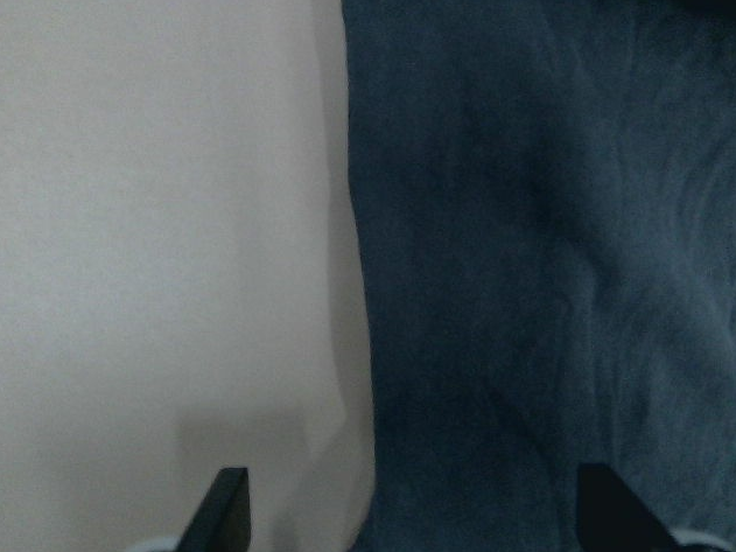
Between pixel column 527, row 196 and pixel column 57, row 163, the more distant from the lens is pixel column 527, row 196.
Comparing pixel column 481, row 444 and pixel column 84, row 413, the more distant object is pixel column 481, row 444.
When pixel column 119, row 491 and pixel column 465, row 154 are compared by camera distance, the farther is pixel column 465, row 154.
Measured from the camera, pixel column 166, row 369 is 16.6 cm away.
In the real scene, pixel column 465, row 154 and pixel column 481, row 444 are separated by 10.2 cm, point to point.
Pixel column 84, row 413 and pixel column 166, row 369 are 2.6 cm apart.
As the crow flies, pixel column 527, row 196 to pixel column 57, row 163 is 15.6 cm.
